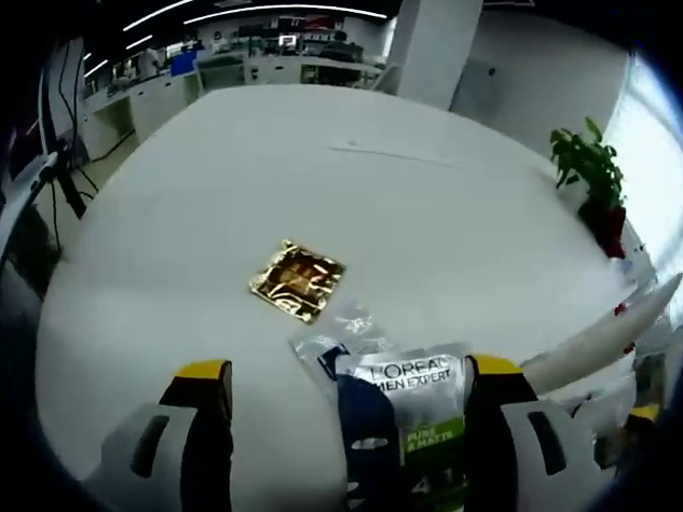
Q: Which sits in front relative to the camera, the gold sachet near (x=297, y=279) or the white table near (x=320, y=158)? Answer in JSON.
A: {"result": "gold sachet"}
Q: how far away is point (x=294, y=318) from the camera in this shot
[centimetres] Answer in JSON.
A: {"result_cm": 17.1}
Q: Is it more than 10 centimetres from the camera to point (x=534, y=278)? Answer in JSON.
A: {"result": true}
